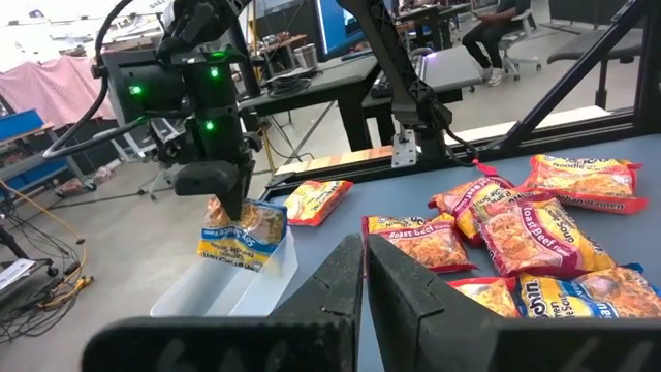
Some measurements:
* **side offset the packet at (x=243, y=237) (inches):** 5.2 to the left
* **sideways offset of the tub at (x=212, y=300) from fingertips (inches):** 7.2 to the left
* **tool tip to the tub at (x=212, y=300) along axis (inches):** 11.5
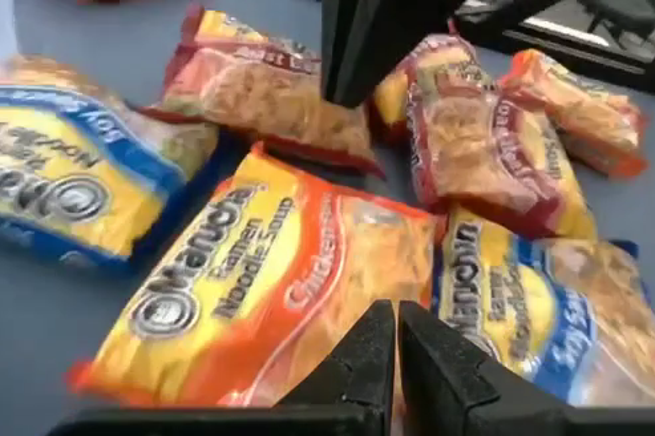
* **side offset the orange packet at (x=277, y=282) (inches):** 1.6 to the left
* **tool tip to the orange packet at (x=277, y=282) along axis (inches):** 2.0
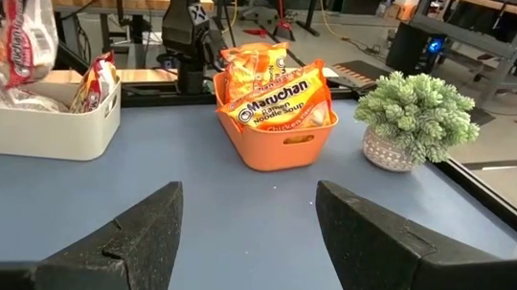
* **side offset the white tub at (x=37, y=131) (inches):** 10.2 to the left
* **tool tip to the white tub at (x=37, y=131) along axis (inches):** 11.3
